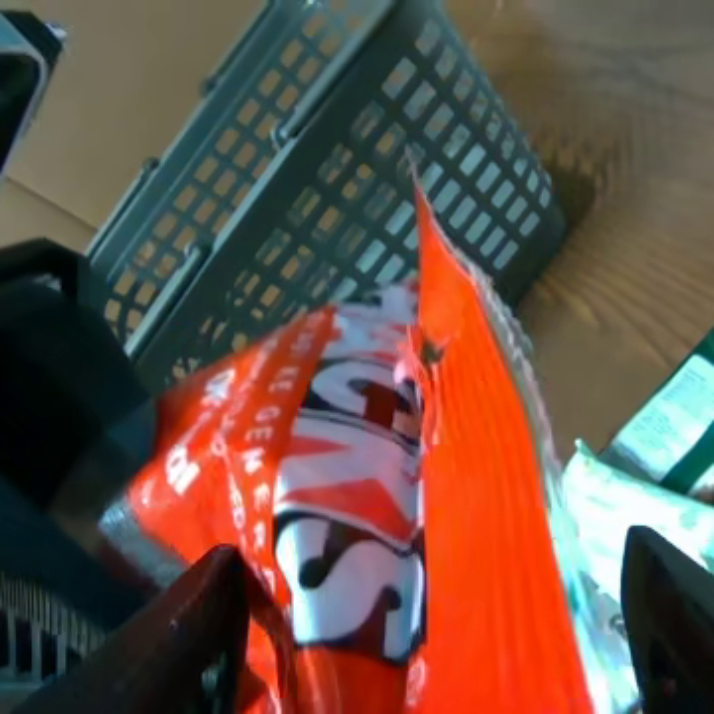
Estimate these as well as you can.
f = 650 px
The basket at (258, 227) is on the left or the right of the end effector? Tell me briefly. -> Left, judging by the image.
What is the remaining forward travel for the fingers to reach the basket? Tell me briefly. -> About 345 millimetres, forward only.
